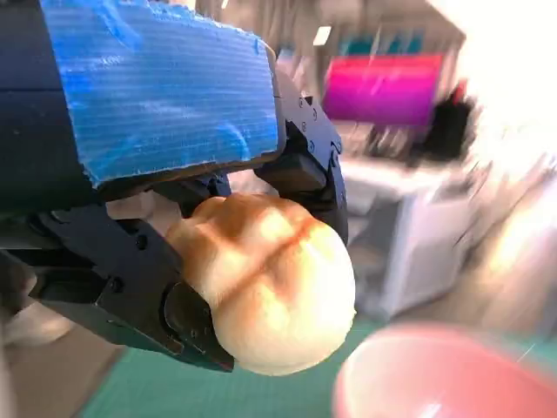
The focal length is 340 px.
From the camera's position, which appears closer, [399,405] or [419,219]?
[399,405]

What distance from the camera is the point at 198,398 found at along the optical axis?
1.102 feet

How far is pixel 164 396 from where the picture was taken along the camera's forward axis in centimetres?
33.3

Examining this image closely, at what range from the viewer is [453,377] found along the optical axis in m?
0.292

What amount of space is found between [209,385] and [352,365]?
167 mm

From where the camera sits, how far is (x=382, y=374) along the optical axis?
291 mm

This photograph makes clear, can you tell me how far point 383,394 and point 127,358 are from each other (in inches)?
10.66

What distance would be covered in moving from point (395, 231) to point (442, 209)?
0.894ft

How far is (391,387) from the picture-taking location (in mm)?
294

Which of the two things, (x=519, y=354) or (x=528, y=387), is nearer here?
(x=528, y=387)

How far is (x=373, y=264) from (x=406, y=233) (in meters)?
0.194

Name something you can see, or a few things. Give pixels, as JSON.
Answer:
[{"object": "roll", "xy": [271, 292]}]

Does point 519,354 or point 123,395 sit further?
point 519,354

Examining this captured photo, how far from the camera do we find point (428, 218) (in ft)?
4.475

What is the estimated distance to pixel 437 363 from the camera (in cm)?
29.6

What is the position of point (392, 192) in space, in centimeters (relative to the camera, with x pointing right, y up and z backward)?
(42.6, 7.1, -125.8)

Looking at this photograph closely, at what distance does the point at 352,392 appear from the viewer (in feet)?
0.876

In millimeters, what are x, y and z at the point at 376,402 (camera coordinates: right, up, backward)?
(84, -162, -286)
